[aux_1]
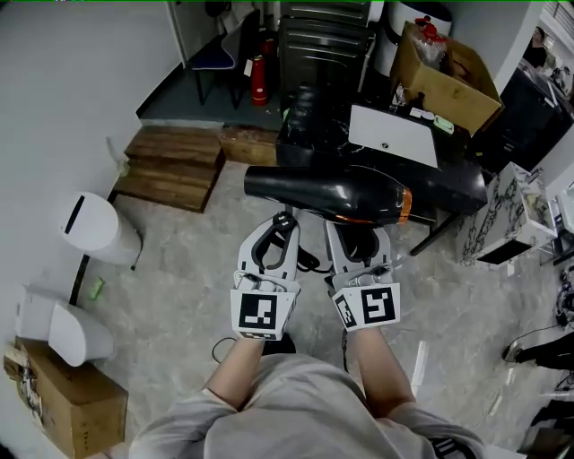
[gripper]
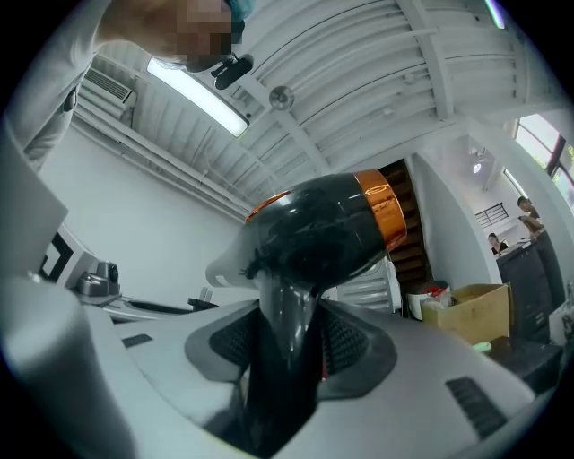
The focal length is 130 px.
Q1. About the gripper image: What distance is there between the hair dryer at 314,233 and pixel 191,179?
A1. I'd say 6.5 feet.

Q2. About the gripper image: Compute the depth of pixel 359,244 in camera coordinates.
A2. Roughly 0.2 feet from the viewpoint.

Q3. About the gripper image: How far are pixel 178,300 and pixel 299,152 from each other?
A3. The distance is about 7.5 feet.

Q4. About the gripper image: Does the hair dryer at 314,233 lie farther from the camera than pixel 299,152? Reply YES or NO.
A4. NO

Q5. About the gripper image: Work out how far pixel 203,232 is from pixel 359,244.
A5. Around 6.6 feet, point to point.

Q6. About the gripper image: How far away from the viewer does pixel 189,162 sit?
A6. That's 5.2 feet.

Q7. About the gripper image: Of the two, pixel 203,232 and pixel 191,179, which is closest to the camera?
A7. That's pixel 191,179.

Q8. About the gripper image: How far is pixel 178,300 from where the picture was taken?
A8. That's 3.9 feet.

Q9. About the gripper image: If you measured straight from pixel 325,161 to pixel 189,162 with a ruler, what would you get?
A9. The distance is about 6.3 feet.

